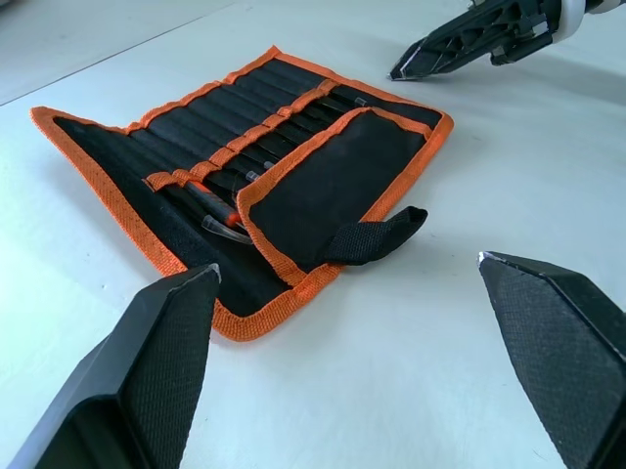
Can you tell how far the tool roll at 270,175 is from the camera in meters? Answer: 0.22 m
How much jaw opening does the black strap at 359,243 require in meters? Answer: 0.02 m
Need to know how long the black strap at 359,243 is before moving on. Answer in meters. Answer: 0.05 m
